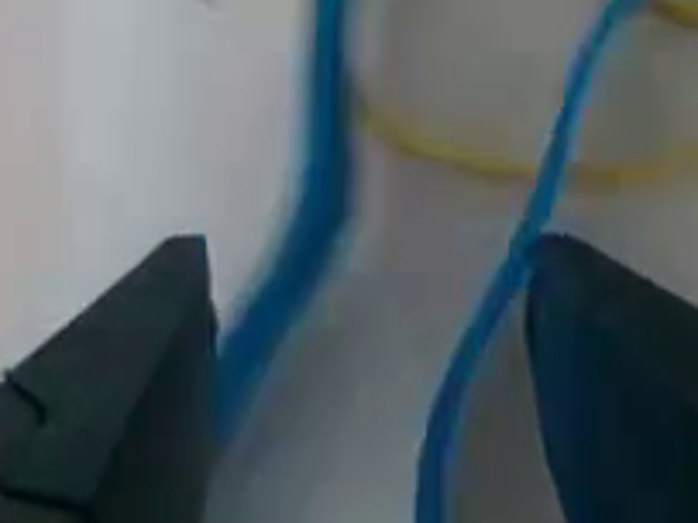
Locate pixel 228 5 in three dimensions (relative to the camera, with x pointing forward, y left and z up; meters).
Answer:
(0.130, 0.014, 0.031)

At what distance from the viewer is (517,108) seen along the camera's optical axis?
4.79 inches

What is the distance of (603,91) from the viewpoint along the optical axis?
119 millimetres

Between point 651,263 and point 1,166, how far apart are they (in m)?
0.077

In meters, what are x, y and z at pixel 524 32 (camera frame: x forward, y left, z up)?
(0.122, -0.019, 0.025)

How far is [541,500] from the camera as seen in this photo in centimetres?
12.1

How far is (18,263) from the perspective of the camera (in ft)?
0.446

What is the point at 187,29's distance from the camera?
5.16 inches

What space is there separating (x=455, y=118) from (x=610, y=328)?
0.041 m

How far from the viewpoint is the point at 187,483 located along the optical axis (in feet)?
0.285

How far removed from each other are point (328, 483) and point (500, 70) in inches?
1.93

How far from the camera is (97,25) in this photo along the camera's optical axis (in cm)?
13.4

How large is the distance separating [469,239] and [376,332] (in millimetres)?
14

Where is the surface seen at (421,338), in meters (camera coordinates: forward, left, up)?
(0.124, -0.008, -0.008)

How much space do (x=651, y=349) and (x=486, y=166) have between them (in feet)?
0.136

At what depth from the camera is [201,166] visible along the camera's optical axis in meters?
0.131

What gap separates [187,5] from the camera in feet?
0.430
